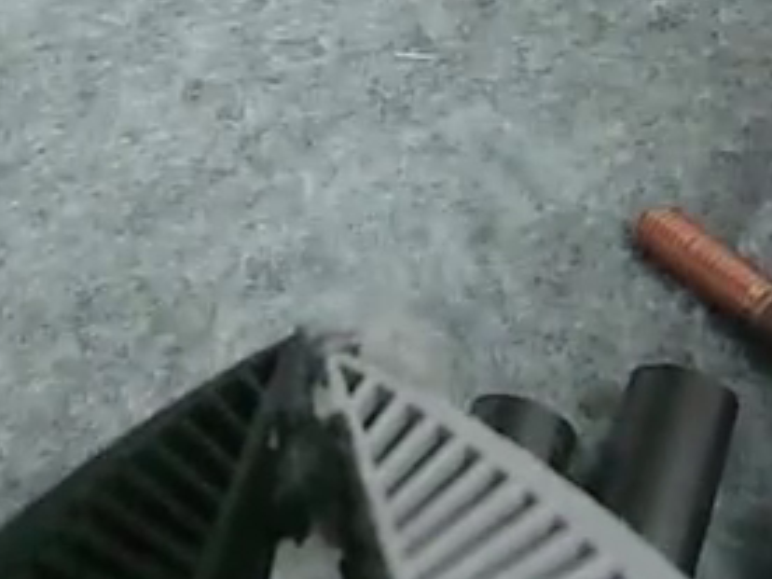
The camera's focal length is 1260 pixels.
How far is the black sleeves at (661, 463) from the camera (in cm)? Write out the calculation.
Actual span ≈ 1.8 cm
Edge pixels: (600, 447), (719, 480)
Span in pixels = √((719 - 600)² + (480 - 447)²) = 123 px
Depth = focal length · actual span / span in pixels = 1260 · 1.8 / 123 = 18.4 cm
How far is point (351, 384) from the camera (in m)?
0.12
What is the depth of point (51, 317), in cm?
24.7
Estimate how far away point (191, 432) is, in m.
0.11
